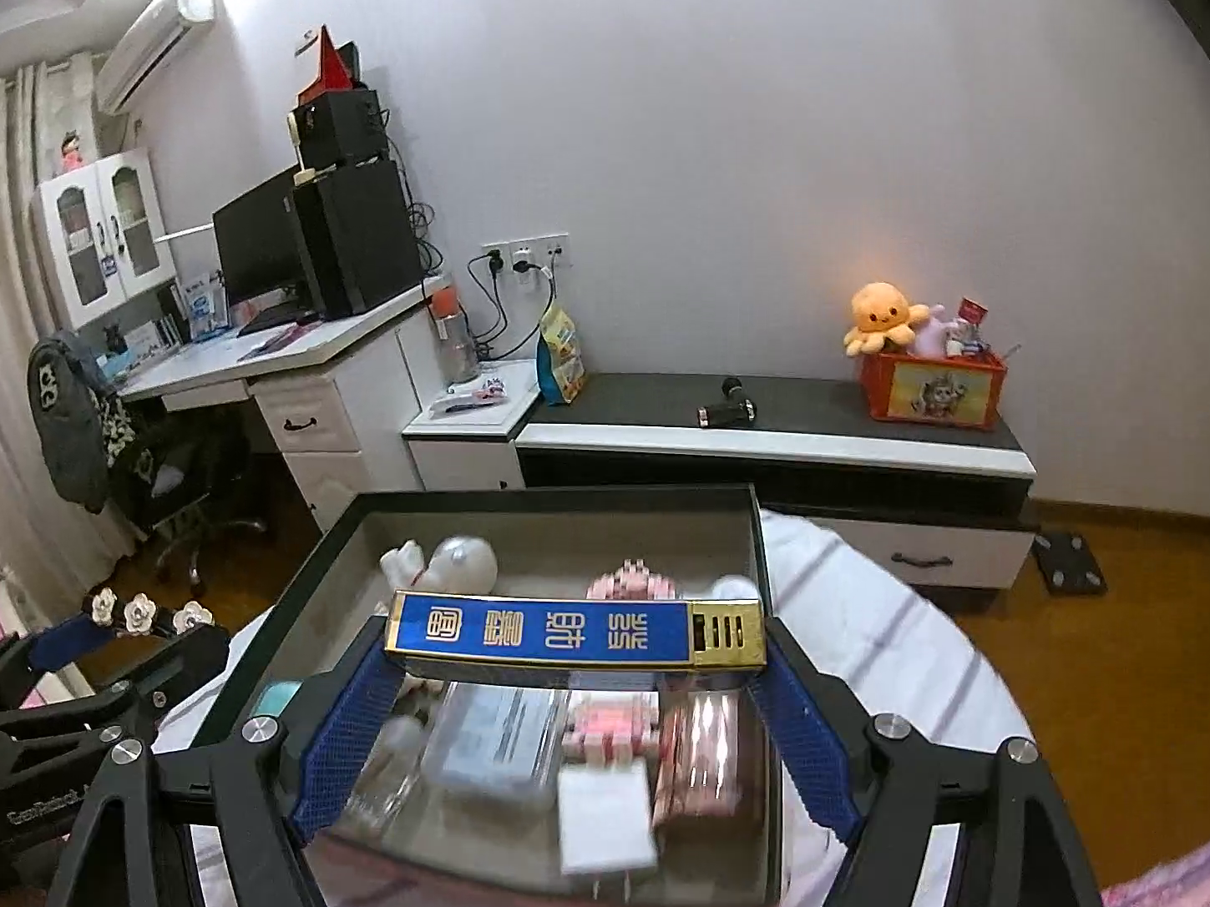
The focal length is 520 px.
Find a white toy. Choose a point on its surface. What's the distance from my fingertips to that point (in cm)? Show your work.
Where the fingertips would meet: pixel (575, 632), depth ≈ 12.9 cm
White toy: pixel (463, 567), depth ≈ 30.1 cm
Forward = object depth - fingertip depth = 30.1 - 12.9 = 17.2 cm
Right of the fingertips ≈ -6.6 cm
Down from the fingertips ≈ 0.9 cm
Straight-line distance = √(forward² + right² + down²) = √(17.2² + (-6.6)² + 0.9²) = 18.4 cm
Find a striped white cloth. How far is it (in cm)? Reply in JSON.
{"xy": [917, 654], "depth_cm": 23.3}
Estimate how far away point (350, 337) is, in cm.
102.2
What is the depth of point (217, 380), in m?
1.10
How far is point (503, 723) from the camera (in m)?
0.22
